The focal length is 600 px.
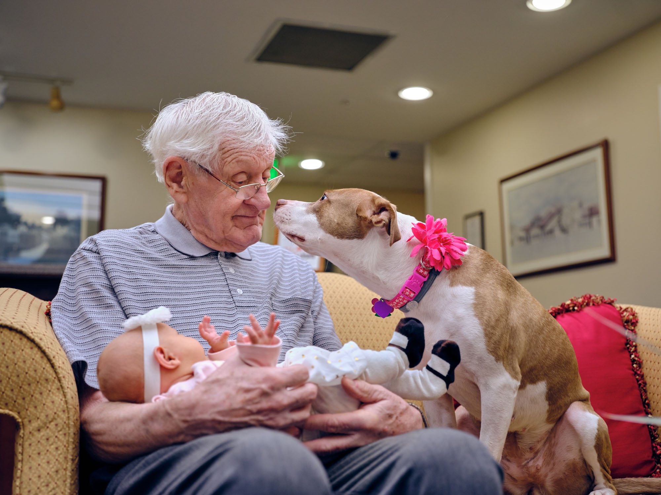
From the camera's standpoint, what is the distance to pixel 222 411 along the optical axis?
97 cm

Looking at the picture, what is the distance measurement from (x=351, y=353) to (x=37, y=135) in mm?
4846

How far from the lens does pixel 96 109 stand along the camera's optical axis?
16.9ft

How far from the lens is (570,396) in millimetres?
1539

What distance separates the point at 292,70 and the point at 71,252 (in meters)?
2.43

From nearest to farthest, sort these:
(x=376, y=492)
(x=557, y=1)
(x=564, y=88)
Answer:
(x=376, y=492)
(x=557, y=1)
(x=564, y=88)

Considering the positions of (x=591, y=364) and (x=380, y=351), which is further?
(x=591, y=364)

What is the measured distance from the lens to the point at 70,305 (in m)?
1.31

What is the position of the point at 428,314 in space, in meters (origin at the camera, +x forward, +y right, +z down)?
(1.41, 0.23, 0.16)

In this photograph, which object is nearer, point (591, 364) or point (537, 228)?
point (591, 364)

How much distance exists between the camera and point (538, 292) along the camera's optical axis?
4.41 meters

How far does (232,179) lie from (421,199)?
6.32 m

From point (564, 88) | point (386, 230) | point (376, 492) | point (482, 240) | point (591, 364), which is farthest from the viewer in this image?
point (482, 240)

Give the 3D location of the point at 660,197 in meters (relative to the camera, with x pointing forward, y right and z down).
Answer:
(3.43, 1.90, -0.29)

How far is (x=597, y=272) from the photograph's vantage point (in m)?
3.88

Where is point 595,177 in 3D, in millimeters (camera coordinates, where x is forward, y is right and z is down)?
(3885, 1727, -461)

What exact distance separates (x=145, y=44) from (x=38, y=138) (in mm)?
1845

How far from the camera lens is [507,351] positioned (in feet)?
4.56

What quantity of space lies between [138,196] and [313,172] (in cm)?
228

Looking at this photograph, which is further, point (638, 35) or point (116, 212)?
point (116, 212)

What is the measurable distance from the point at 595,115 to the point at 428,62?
1156 mm

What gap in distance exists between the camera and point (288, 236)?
152cm

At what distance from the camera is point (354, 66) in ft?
13.4
